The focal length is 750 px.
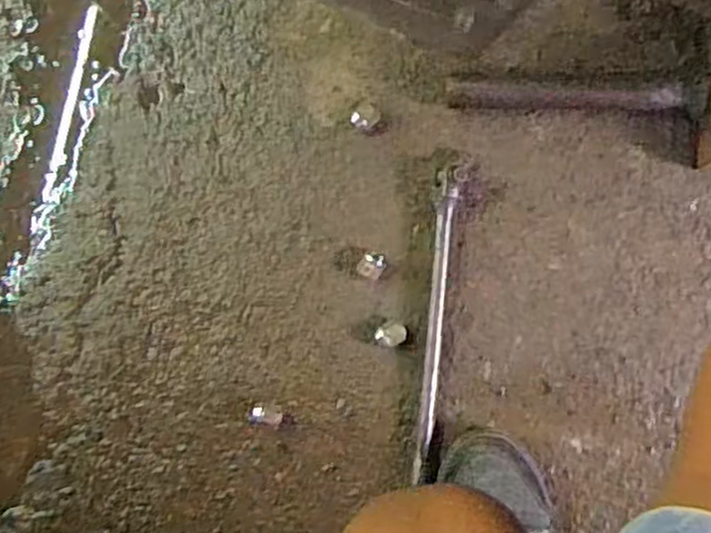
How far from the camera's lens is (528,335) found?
26.02 inches

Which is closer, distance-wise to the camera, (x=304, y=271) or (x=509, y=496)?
(x=509, y=496)

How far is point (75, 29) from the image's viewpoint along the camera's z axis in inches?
29.46

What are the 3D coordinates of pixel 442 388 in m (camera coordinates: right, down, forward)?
(0.077, 0.108, 0.664)

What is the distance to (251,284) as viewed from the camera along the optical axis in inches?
27.68

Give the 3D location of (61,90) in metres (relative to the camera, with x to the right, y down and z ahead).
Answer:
(-0.292, -0.175, 0.752)

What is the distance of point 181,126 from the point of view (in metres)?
0.724

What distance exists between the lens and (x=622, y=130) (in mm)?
661

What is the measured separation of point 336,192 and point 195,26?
214mm

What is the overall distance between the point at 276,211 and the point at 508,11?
11.26 inches

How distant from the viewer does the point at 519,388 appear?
0.655m

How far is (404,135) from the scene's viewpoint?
688 mm

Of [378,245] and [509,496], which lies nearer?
[509,496]

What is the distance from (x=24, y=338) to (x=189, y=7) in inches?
14.13

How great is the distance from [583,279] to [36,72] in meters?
0.565

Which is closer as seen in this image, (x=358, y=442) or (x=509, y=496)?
(x=509, y=496)

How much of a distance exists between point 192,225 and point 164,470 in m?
0.230

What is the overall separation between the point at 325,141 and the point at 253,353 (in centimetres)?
20.9

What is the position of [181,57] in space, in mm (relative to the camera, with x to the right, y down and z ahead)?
(-169, -203, 730)

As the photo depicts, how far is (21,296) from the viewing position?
73.5 cm

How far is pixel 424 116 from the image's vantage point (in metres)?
0.684
